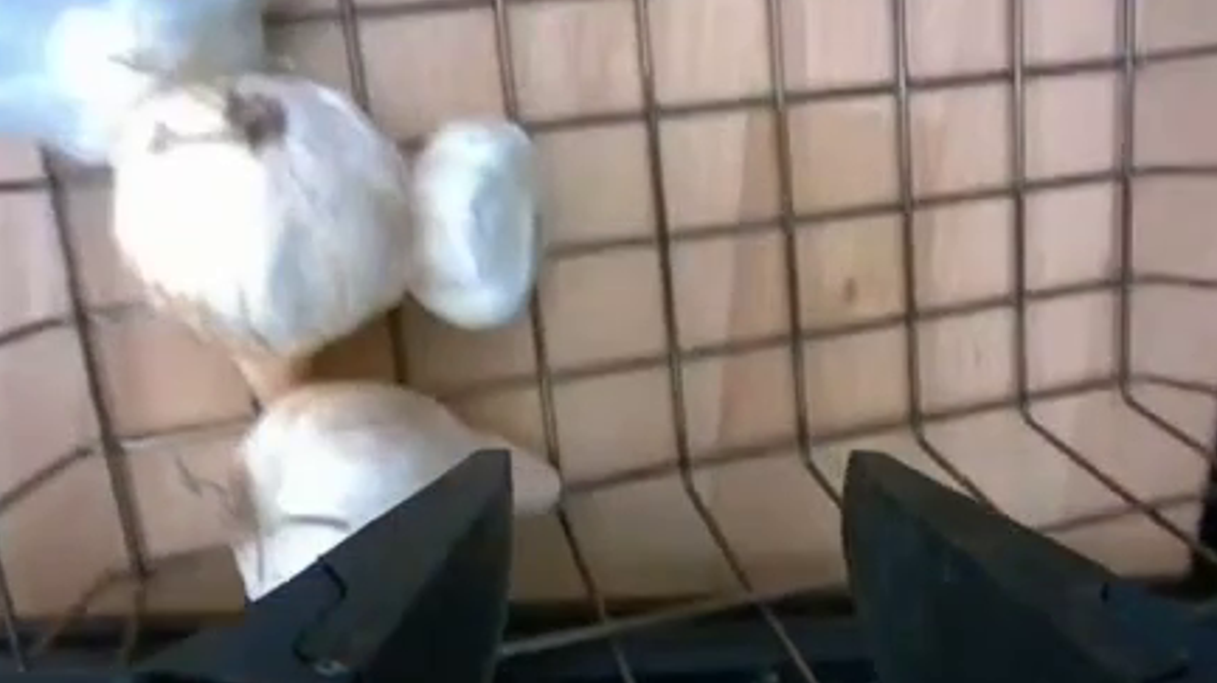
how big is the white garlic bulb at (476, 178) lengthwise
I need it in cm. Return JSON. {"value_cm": 3.6}
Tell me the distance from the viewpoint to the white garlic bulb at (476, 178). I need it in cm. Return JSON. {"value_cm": 15.4}
